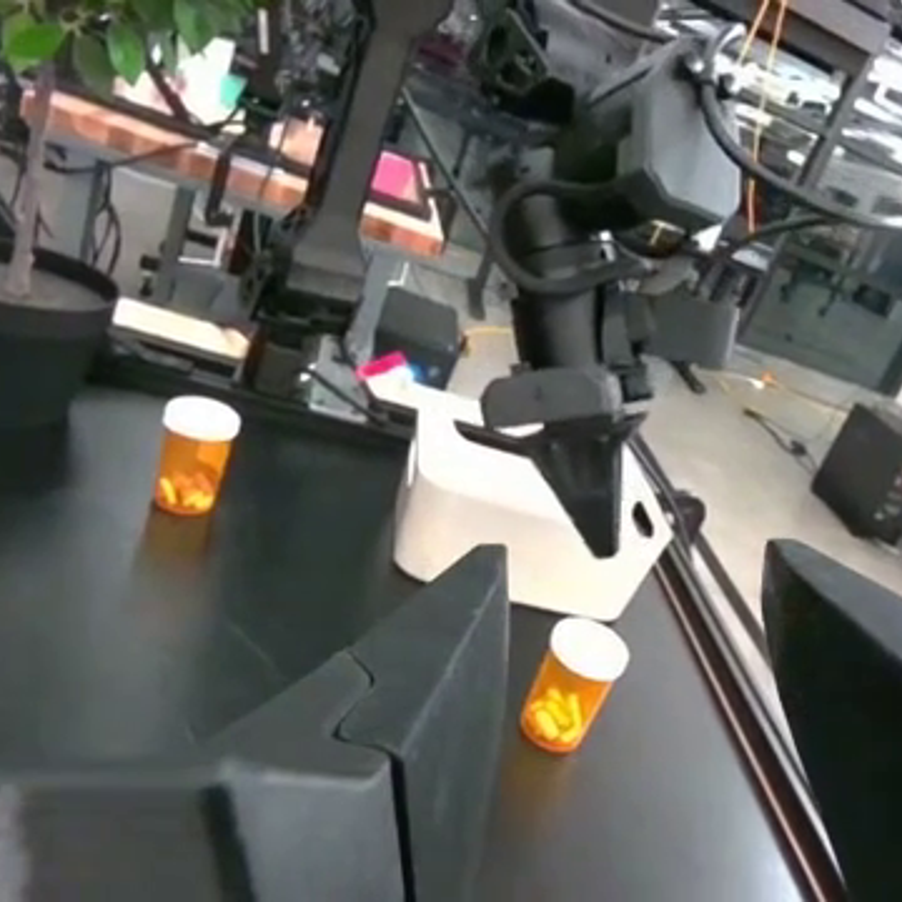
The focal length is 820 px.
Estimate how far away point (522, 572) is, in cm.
58.0
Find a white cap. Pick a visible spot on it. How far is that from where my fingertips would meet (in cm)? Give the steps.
Where the fingertips would meet: at (654, 587), depth ≈ 10.9 cm
White cap: at (199, 417), depth ≈ 53.3 cm
Ahead = object depth − fingertip depth = 53.3 − 10.9 = 42.4 cm
Right of the fingertips ≈ -25.6 cm
Down from the fingertips ≈ -3.9 cm
Straight-line distance = √(ahead² + right² + down²) = √(42.4² + (-25.6)² + (-3.9)²) = 49.7 cm
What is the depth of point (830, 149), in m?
5.186
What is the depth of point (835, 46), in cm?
503.5
